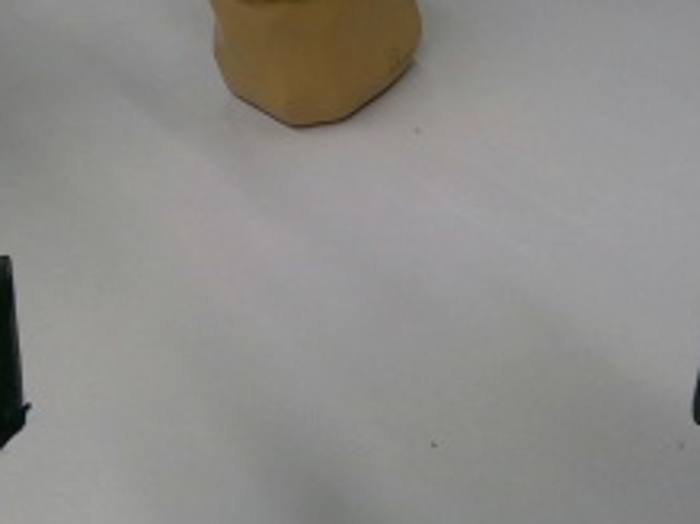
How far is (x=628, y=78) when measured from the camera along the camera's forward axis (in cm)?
27.7

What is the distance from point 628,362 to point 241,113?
6.79 inches

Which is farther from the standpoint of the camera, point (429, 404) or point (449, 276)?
point (449, 276)

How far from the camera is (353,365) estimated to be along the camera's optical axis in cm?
20.6

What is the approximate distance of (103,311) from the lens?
22.5 centimetres

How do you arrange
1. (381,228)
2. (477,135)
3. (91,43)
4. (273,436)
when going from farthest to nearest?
(91,43) > (477,135) > (381,228) > (273,436)

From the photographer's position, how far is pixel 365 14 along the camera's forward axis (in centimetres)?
24.7

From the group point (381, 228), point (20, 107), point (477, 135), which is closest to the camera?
point (381, 228)

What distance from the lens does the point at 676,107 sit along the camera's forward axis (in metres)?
0.27

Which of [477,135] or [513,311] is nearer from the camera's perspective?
[513,311]

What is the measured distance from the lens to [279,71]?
0.827 ft

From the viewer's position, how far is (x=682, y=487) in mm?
179

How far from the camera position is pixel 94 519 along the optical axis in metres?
0.18

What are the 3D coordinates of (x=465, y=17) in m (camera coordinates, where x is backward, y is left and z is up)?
(-0.312, -0.051, 0.110)

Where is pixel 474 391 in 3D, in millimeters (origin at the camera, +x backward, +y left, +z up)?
(-199, -34, -36)

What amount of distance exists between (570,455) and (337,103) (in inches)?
5.86

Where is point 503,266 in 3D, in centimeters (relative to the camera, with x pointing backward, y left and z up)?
(-22.5, -4.8, -0.1)

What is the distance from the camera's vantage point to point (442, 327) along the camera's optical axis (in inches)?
8.35

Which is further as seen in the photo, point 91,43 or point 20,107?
point 91,43

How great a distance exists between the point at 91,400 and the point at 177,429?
3.0 centimetres

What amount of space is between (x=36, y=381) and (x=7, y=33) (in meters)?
0.22

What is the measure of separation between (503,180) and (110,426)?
0.502 feet
